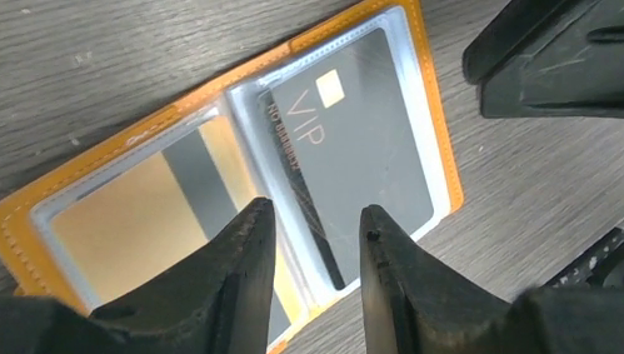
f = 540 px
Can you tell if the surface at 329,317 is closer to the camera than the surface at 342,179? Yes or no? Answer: No.
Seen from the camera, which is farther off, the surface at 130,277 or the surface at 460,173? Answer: The surface at 460,173.
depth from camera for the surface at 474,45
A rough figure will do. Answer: 18 centimeters.
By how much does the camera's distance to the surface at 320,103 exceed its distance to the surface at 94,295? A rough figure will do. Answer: 3 centimeters.
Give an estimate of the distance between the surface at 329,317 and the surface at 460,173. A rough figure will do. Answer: 9 centimeters.
